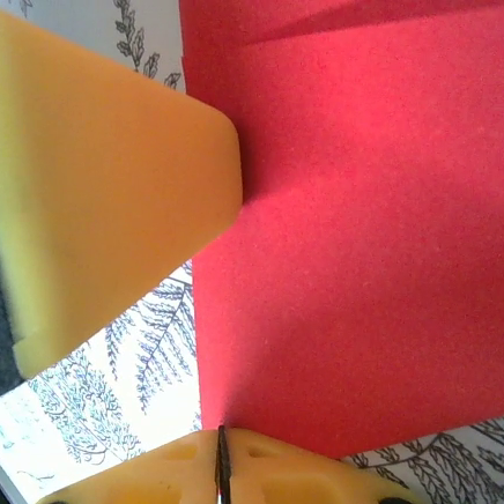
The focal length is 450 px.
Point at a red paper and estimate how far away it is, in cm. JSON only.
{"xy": [391, 295], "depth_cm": 5.9}
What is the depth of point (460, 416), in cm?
5.8
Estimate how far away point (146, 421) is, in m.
0.117
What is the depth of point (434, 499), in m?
0.065
